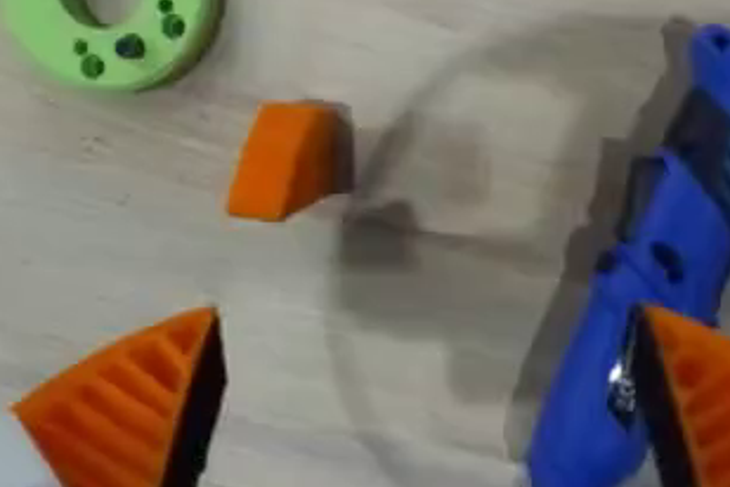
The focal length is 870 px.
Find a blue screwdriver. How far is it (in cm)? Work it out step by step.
Position in the image: (700, 183)
Endpoints: (595, 274), (713, 321)
Apparent size = sqrt((713 - 595)**2 + (321 - 274)**2) = 127 px
True size ~ 5.0 cm
Distance from the camera = focal length * true size / apparent size = 870 * 5.0 / 127 = 34.3 cm
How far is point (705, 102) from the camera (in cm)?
32.9
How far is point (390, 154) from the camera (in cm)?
37.3
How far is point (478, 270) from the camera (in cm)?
38.0
